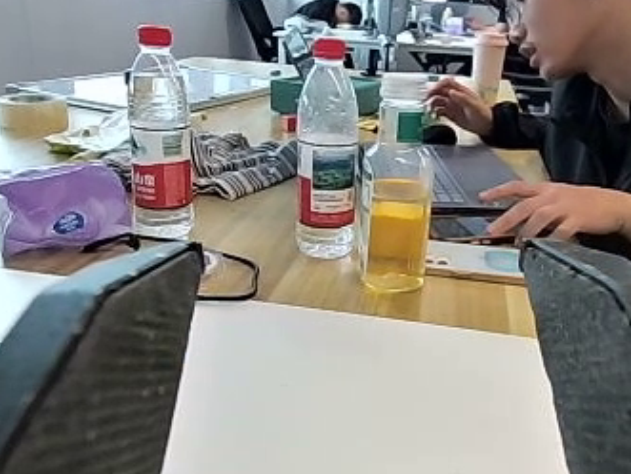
(1) Find the distance between the surface at 464,366 and the camera. (Unit: cm) Leave out the unit.
Solution: 42.2
(2) What's the camera depth reading for the surface at 164,162 in cm? Leave out the unit.
Solution: 62.5
(3) what's the real distance the surface at 429,463 to the surface at 244,431
(Unit: cm) Leave out the unit.
Solution: 11.4
(4) For the surface at 508,309 and the surface at 244,431, how much farther from the camera is the first in cm? Leave out the unit.
Solution: 16.9
(5) For the surface at 174,181 and the surface at 201,265, whose distance to the camera is larger?
Solution: surface at 174,181
(6) Compute the depth of the surface at 429,463 in camera coordinates. (Unit: cm) Leave out the unit.
Solution: 33.5
(7) Give the 3D distance separating the surface at 201,265 and the surface at 164,162. (Unit: cm) Leave out the unit.
Solution: 54.4
